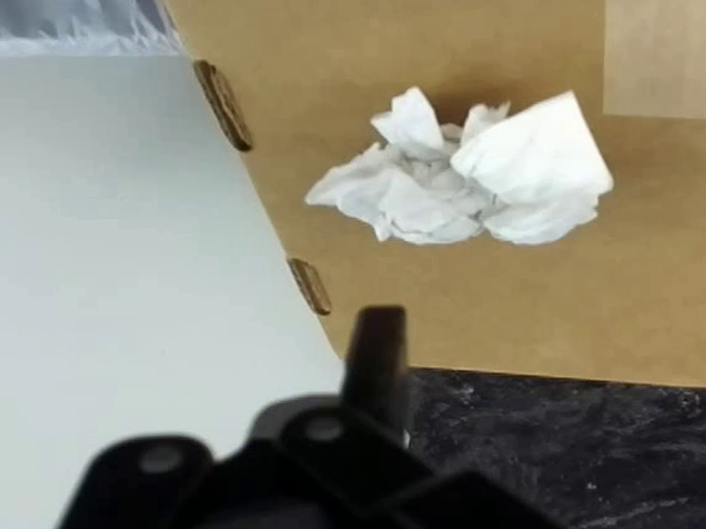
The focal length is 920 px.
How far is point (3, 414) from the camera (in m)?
0.729
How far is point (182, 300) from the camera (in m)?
0.763
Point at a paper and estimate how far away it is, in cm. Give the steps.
Location: (504, 176)
Edge pixels: (342, 164), (608, 170)
Span in the image = sqrt((608 - 342)^2 + (170 - 164)^2) = 266 px
Physical span: about 7.0 cm
Depth = focal length * physical span / span in the image = 920 * 7.0 / 266 = 24.2 cm
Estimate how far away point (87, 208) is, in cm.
84.5
